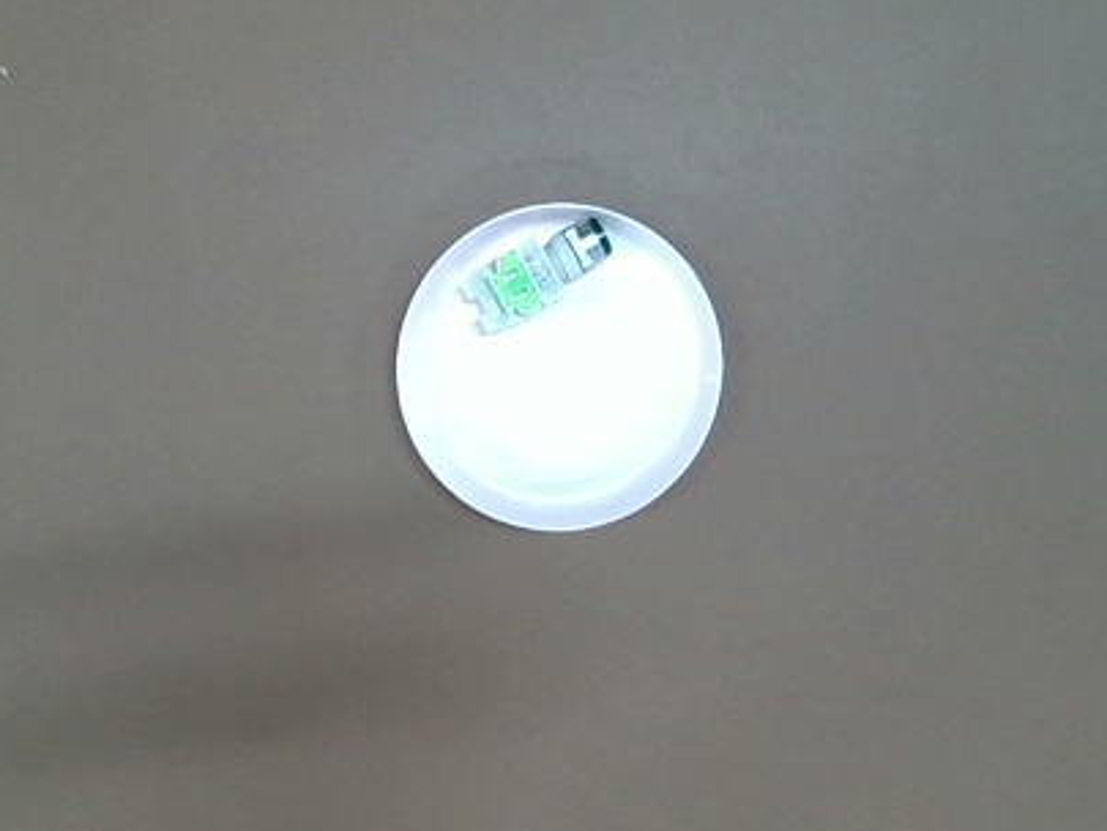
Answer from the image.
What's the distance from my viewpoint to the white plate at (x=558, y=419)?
approximately 61.8 centimeters
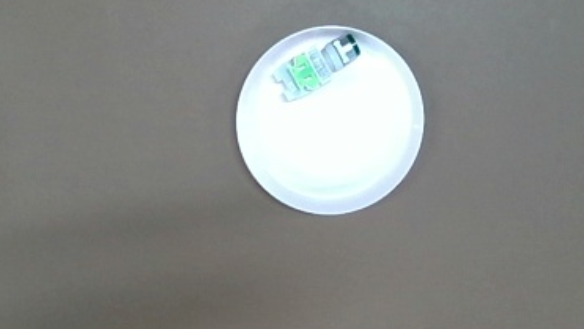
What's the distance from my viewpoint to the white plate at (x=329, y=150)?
approximately 61.8 centimeters
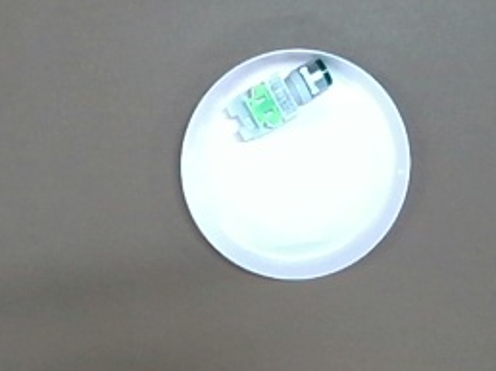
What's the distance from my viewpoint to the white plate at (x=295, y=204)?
approximately 61.9 centimeters
